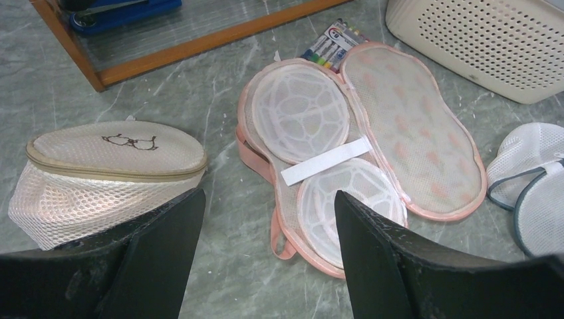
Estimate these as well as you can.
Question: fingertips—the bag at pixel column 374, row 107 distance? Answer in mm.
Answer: 347mm.

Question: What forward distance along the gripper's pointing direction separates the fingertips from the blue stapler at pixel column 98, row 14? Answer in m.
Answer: 0.32m.

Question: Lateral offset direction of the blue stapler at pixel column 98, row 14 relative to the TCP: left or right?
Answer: Left.

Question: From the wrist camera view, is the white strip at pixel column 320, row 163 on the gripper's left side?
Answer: No.

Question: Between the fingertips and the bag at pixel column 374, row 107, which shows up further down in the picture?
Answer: The fingertips.

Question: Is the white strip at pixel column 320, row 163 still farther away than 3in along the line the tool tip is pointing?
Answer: Yes.

